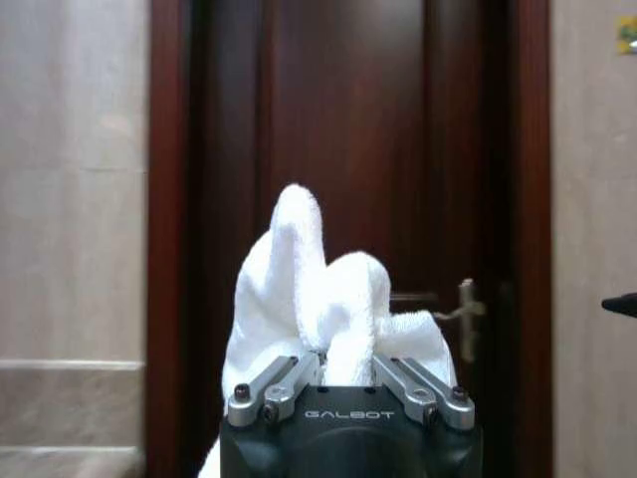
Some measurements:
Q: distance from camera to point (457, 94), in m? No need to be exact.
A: 0.78 meters
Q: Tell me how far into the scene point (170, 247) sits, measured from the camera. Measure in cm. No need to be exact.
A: 63 centimeters
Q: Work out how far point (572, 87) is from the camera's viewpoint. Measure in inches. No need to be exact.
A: 28 inches
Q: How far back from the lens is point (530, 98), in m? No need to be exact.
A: 0.68 meters
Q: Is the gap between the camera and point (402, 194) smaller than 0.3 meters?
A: no
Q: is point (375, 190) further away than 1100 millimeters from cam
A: no
